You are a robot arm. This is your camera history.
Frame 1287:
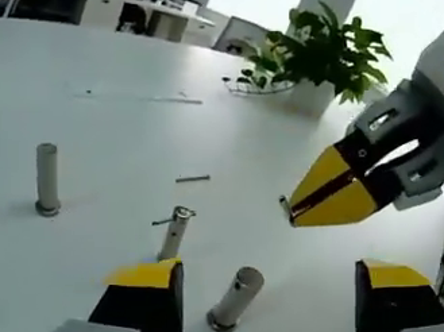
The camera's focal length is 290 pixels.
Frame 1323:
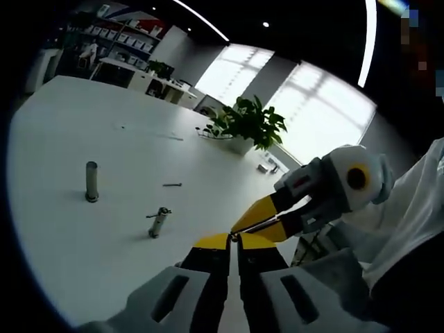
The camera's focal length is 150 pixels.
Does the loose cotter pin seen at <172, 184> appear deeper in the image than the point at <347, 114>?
No
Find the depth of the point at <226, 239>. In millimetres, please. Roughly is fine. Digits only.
97
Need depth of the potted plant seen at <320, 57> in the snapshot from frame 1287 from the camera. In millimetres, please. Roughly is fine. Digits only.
773
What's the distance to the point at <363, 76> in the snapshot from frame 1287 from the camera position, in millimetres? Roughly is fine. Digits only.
809
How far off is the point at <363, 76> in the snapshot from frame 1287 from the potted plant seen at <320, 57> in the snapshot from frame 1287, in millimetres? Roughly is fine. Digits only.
172
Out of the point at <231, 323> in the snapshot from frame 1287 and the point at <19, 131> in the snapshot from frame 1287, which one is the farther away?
point at <19, 131> in the snapshot from frame 1287
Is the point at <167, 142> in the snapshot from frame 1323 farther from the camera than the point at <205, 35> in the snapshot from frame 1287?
No
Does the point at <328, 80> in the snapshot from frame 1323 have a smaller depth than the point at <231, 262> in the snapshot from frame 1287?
No
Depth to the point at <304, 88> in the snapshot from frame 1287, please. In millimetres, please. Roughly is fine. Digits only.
834
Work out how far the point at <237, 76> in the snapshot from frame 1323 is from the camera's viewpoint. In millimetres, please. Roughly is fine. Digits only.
3085
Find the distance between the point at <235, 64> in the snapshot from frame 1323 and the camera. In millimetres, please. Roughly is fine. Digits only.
3116
